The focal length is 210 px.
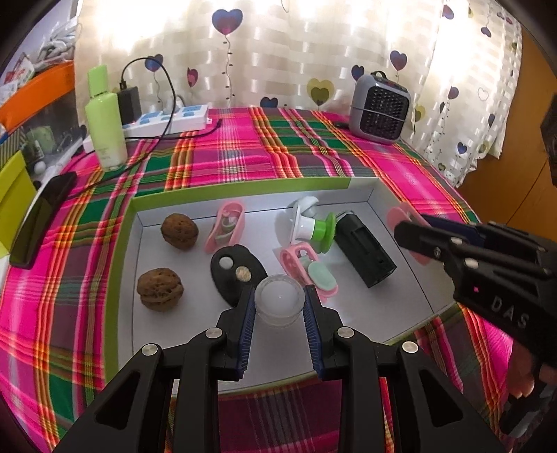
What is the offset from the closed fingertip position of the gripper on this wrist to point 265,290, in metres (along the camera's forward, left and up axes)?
(-0.017, 0.007, 0.006)

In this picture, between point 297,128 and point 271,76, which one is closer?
point 297,128

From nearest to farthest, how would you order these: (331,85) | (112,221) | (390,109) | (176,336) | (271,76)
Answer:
1. (176,336)
2. (112,221)
3. (390,109)
4. (271,76)
5. (331,85)

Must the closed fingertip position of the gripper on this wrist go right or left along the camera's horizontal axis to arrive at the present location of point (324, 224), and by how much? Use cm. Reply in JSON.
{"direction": "right", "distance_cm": 3.5}

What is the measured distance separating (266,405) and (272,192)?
0.532ft

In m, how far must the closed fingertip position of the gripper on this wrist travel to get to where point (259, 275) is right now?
0.018

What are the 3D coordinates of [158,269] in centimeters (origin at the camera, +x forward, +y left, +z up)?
(11.7, 7.4, -2.0)

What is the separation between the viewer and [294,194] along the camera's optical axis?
0.191m

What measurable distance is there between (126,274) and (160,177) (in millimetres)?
137

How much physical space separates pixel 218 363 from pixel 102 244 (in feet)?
0.566

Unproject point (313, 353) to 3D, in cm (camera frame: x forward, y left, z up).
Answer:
(7.9, -1.5, -4.8)

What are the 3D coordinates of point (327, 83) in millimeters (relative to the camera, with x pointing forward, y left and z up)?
(417, -120, 375)

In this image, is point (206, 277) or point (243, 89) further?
point (243, 89)

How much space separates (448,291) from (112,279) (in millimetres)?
243

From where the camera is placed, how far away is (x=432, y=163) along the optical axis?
27.20 inches

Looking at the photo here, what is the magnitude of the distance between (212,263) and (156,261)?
6.0cm

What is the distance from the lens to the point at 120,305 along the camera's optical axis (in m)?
0.105

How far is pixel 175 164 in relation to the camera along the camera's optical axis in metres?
0.235

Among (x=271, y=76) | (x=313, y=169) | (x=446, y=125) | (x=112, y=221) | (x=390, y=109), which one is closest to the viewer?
(x=112, y=221)

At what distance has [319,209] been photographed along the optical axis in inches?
8.11

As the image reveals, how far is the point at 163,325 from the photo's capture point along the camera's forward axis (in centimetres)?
12.0

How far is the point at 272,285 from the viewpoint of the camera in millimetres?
116

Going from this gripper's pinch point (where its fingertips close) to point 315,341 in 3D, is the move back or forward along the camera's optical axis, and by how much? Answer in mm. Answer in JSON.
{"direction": "back", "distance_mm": 54}

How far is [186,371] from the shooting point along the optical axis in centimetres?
5.5

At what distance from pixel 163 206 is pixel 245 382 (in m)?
0.146

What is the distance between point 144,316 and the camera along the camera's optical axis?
0.121 m
